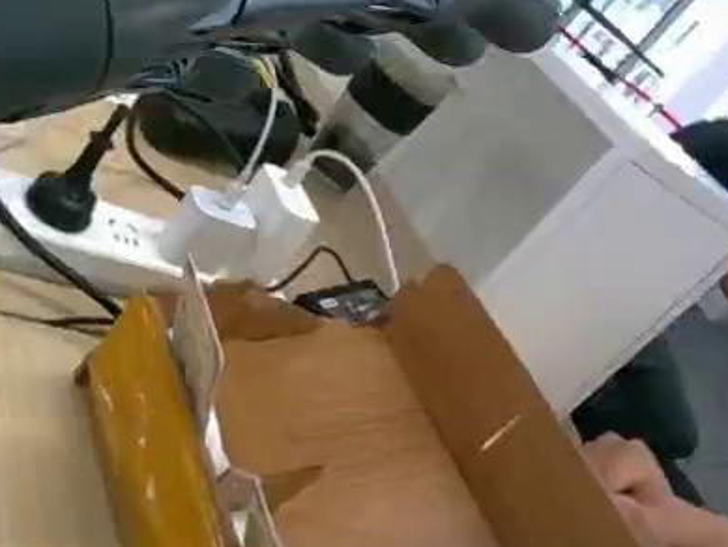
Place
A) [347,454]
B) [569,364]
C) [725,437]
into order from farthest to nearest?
[725,437]
[569,364]
[347,454]

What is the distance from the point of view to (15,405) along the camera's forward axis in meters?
0.37

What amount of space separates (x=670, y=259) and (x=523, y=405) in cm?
27.1

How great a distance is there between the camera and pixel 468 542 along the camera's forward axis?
38.1 cm

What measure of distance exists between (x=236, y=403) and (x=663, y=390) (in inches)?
68.60

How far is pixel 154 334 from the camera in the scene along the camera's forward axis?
0.36 m

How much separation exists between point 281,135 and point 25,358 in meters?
0.36

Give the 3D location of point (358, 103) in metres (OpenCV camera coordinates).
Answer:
(-0.005, -0.165, 0.775)

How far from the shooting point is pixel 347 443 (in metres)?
0.40

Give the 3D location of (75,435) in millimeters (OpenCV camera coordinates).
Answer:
(-134, 75, 376)

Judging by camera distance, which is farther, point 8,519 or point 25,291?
point 25,291

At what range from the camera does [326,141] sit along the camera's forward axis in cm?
81.1

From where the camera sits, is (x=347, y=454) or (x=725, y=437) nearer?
(x=347, y=454)

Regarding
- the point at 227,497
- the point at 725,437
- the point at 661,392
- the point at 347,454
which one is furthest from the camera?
the point at 725,437

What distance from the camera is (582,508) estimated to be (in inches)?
14.24

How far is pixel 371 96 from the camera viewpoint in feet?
2.51

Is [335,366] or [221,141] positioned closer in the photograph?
[335,366]

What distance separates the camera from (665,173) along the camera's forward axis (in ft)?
1.74

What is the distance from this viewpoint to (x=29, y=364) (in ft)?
1.27

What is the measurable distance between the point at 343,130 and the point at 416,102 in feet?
0.26

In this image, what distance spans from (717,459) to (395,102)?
2.25 meters

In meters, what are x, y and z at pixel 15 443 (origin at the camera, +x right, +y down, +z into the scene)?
(-0.152, 0.074, 0.352)

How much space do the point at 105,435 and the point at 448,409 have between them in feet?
0.56
